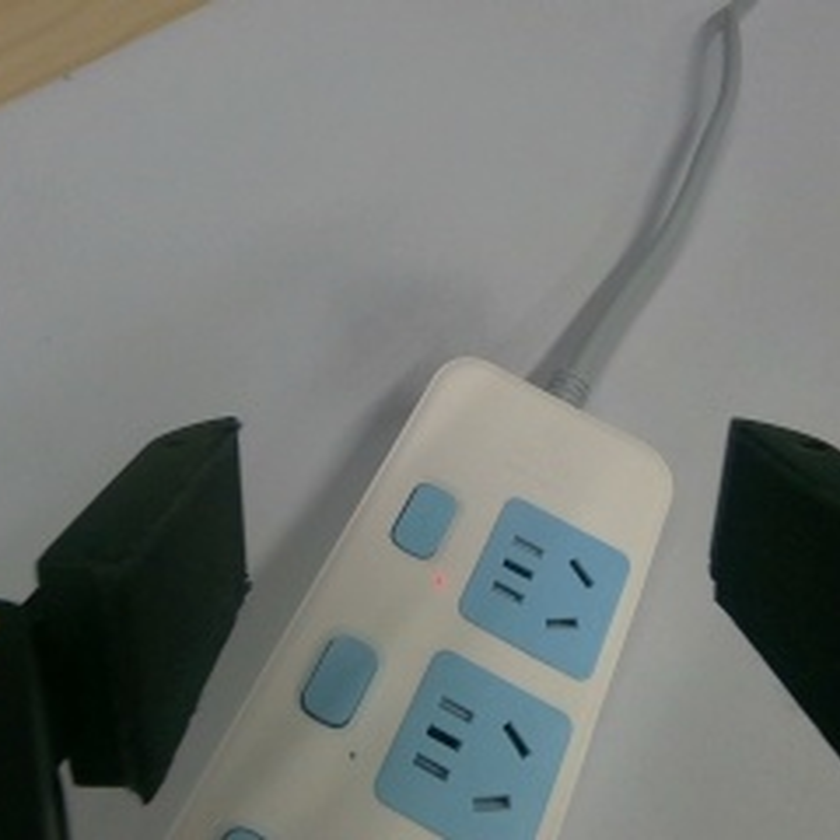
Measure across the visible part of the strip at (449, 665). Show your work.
Real size ≈ 6.9 cm
Endpoints: (309, 588), (585, 740)
Size in pixels = √((585 − 309)² + (740 − 588)²) = 315 px
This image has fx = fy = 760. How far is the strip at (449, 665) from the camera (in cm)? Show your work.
Distance = focal length × real size / size in pixels = 760 × 6.9 / 315 = 16.6 cm
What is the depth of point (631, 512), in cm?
19.3
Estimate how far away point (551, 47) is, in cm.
31.8
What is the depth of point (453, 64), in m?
0.30
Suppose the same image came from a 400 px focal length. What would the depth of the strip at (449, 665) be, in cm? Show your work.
Distance = focal length × real size / size in pixels = 400 × 6.9 / 315 = 8.8 cm
